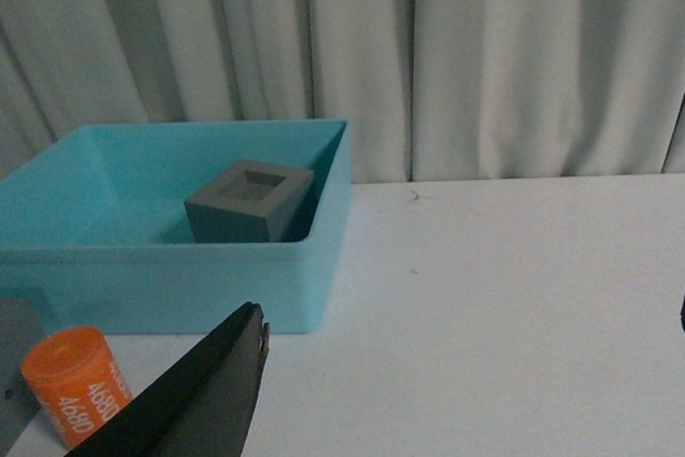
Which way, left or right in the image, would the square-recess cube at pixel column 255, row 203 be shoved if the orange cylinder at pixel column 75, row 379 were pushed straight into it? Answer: Right.
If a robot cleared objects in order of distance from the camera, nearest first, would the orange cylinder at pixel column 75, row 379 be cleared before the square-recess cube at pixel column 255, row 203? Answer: Yes.
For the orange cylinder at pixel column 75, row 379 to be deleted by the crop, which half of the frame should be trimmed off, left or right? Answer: Left.
